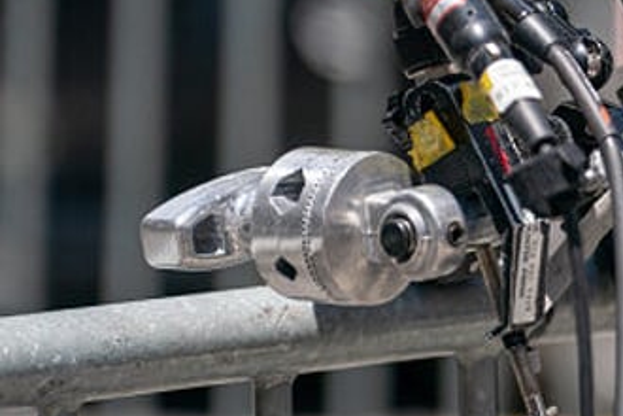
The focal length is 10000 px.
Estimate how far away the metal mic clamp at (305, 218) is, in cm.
404.8
